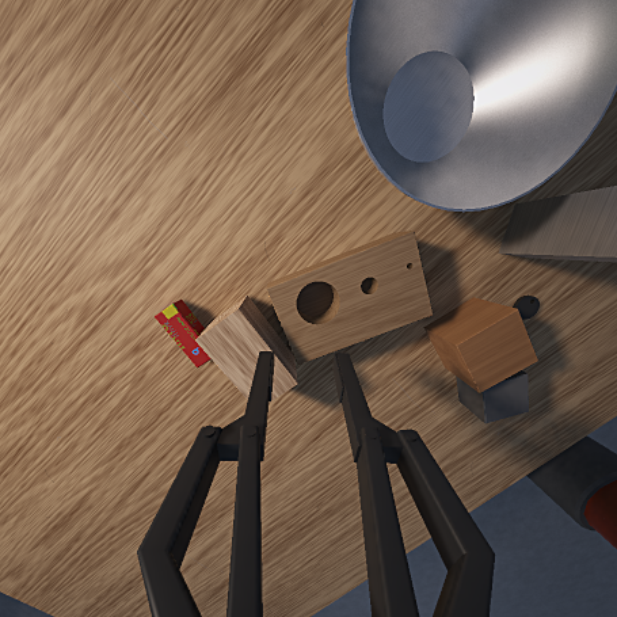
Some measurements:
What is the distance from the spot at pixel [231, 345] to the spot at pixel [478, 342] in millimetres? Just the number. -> 180
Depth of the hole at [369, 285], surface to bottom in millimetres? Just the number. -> 13
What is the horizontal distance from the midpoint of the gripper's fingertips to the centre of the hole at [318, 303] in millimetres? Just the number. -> 25
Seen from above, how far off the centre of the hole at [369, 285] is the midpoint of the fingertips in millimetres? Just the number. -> 61
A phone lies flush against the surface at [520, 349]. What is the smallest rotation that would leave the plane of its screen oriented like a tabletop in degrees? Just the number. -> 0
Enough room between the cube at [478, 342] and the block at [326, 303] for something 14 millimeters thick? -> yes
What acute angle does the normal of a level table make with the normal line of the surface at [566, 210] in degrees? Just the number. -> 90
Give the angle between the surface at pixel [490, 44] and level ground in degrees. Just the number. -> 51
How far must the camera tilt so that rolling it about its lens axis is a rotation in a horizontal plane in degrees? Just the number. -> 14
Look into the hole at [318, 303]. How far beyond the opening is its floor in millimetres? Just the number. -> 26
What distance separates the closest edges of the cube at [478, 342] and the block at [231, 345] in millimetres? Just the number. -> 120
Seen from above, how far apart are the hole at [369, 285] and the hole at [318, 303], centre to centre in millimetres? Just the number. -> 39
